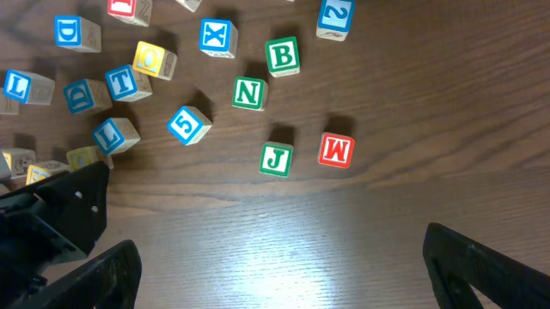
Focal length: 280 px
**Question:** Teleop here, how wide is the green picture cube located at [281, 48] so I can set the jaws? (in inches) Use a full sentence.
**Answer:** The estimated width of the green picture cube located at [281, 48] is 1.2in.

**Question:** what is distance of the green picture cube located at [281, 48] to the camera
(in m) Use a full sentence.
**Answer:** Seen from the camera, the green picture cube located at [281, 48] lies at a depth of 0.266m.

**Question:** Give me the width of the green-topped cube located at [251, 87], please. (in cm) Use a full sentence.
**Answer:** Side to side, the width of the green-topped cube located at [251, 87] is about 3.2cm.

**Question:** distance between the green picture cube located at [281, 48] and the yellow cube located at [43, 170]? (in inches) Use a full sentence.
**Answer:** distance from the green picture cube located at [281, 48] to the yellow cube located at [43, 170] is roughly 11.7in

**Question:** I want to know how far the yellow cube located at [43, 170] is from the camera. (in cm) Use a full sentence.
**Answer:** The z-distance from the camera to the yellow cube located at [43, 170] is 31.2cm.

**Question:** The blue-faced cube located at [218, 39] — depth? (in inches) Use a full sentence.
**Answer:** The blue-faced cube located at [218, 39] is at a depth of 10.7in.

